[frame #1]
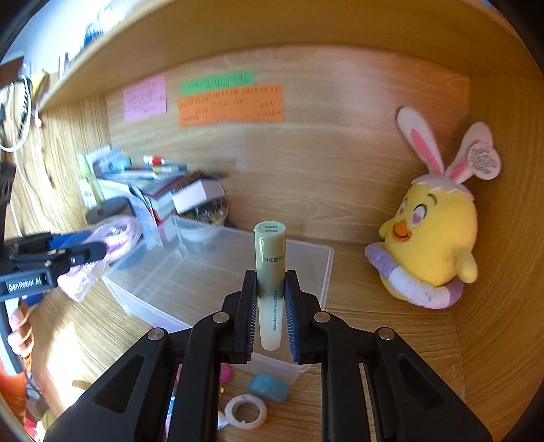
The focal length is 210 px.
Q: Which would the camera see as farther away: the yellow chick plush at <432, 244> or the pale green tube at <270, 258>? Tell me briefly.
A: That would be the yellow chick plush.
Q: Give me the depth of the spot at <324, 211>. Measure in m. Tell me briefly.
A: 0.380m.
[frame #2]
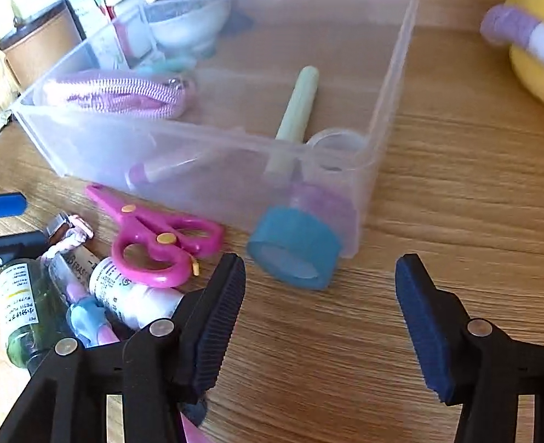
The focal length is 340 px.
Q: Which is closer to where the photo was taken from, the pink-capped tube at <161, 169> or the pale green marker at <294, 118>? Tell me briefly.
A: Should be the pink-capped tube.
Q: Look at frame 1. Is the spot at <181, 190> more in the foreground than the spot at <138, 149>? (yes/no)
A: yes
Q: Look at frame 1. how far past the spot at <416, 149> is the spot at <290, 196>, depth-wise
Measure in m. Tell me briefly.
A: 0.129m behind.
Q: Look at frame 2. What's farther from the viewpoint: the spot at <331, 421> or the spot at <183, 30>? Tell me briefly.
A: The spot at <183, 30> is further.
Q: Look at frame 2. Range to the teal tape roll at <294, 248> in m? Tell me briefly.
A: About 0.129m.
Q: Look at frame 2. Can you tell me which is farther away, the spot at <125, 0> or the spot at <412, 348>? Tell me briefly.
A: It would be the spot at <125, 0>.
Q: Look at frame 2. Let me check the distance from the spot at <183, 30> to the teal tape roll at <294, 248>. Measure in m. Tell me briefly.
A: 0.265m
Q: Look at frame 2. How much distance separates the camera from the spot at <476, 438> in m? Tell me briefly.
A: Somewhere near 0.043m.
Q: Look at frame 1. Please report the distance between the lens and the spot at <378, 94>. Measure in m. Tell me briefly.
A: I'd say 0.248m.
